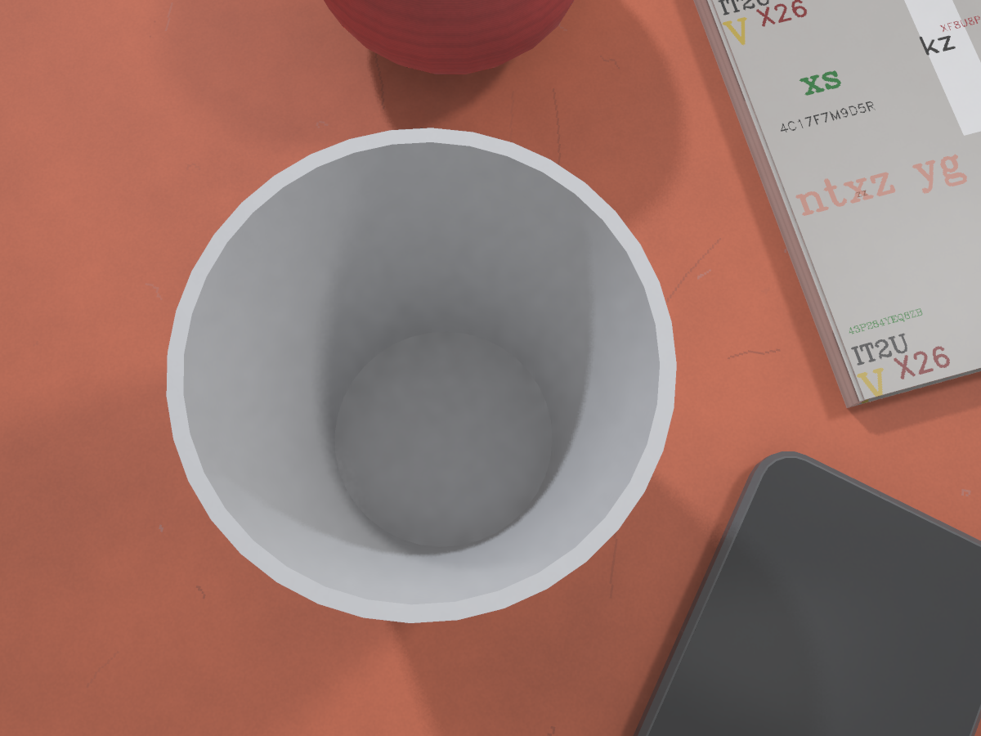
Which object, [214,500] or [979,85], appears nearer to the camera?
[214,500]

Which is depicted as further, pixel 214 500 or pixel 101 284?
pixel 101 284

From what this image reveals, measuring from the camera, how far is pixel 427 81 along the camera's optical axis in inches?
10.71

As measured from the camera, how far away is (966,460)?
24.5 centimetres

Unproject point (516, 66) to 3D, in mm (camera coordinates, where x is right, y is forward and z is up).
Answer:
(8, 273, 90)

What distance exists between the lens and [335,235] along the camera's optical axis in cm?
19.3

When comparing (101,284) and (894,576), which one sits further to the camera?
(101,284)

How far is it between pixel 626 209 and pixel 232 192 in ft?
0.374

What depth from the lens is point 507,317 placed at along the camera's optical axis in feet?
0.757

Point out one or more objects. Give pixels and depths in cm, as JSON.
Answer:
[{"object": "cup", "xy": [421, 375], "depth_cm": 24.6}]

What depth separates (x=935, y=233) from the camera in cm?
25.0

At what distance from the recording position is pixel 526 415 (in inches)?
9.58

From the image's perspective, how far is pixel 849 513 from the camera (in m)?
0.233

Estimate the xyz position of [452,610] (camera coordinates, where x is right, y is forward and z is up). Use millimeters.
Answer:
(-6, 152, -41)

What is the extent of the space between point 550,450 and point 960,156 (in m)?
0.142

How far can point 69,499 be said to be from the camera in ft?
0.793

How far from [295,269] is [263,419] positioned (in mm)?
33

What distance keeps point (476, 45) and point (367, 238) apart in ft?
0.222
